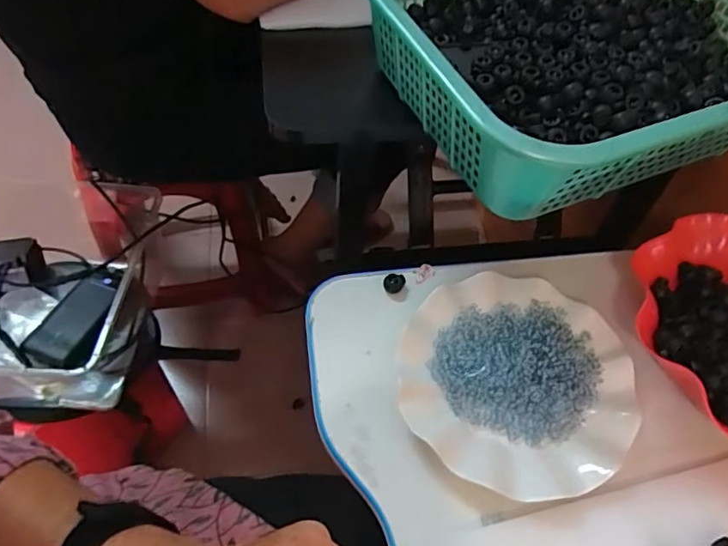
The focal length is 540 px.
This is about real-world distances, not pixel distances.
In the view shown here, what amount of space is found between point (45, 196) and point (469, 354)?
741mm

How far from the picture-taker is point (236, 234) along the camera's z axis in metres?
1.028

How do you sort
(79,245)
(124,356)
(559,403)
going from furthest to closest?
(79,245) → (124,356) → (559,403)

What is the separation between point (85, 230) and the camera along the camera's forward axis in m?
0.901

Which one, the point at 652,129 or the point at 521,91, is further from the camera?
the point at 521,91

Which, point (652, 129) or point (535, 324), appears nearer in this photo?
point (652, 129)

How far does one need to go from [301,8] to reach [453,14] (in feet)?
0.534

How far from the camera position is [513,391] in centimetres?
41.6

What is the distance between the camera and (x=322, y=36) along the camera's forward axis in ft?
1.868

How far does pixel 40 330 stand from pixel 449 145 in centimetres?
63.6

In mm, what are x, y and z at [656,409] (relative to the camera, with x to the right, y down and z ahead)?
(232, 108, 420)

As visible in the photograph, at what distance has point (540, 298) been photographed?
462 millimetres

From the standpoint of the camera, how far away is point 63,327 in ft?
2.497

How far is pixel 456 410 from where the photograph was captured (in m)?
0.412

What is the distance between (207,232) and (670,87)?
3.705ft

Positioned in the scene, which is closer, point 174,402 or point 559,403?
point 559,403

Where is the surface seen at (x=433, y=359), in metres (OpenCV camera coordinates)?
(0.056, 0.069, 0.429)

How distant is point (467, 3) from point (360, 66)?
6.34 inches

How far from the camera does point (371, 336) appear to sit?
45.4cm

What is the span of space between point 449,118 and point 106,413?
611mm

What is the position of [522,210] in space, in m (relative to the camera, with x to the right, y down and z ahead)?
(0.118, -0.046, 0.395)

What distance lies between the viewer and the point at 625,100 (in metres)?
0.395

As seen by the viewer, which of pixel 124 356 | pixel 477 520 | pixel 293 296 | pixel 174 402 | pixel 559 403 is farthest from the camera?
pixel 293 296
